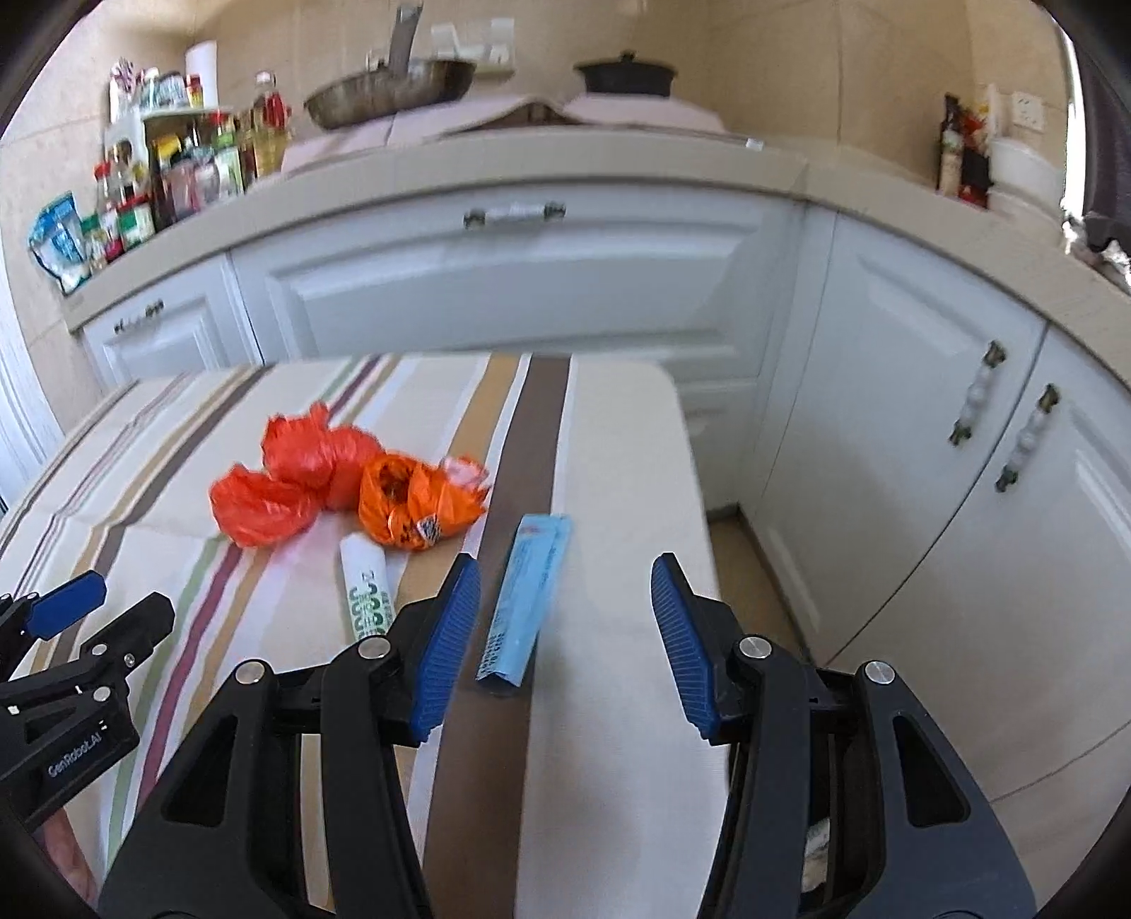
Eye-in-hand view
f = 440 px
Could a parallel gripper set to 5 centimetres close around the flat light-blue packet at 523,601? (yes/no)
yes

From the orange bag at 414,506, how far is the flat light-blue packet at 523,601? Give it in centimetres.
approx. 5.8 centimetres

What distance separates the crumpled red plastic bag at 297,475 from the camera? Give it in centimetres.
approx. 17.3 centimetres

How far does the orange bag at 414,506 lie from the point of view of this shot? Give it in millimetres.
approx. 168 millimetres

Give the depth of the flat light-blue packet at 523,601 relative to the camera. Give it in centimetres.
approx. 15.4 centimetres

